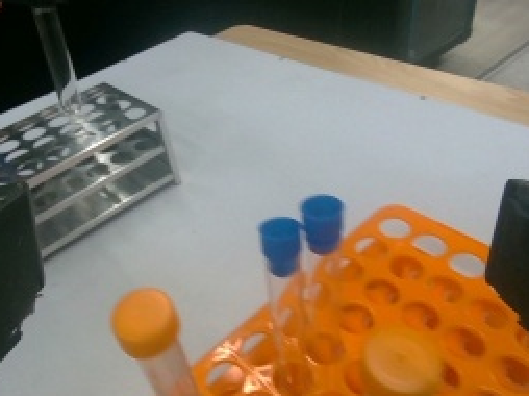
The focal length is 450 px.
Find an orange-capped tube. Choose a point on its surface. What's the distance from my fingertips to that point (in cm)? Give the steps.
Where the fingertips would meet: at (266, 234), depth: about 11.2 cm
Orange-capped tube: at (400, 357), depth: about 11.9 cm
Ahead = object depth - fingertip depth = 11.9 - 11.2 = 0.7 cm
Right of the fingertips: about 3.6 cm
Down from the fingertips: about 3.3 cm
Total distance = sqrt(ahead^2 + right^2 + down^2) = sqrt(0.7^2 + 3.6^2 + 3.3^2) = 4.9 cm
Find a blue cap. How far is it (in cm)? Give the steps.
Position in the image: (278, 230)
Edge pixels: (278, 217), (284, 275)
Size in pixels = sqrt((284 - 278)^2 + (275 - 217)^2) = 58 px
Real size: about 2.2 cm
Distance = focal length * real size / size in pixels = 450 * 2.2 / 58 = 17.1 cm
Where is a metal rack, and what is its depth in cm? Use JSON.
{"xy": [92, 157], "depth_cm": 35.8}
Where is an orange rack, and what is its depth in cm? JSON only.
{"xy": [411, 282], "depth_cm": 23.5}
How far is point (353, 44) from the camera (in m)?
1.568
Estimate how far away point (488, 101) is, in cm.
48.0
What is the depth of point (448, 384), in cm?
19.9
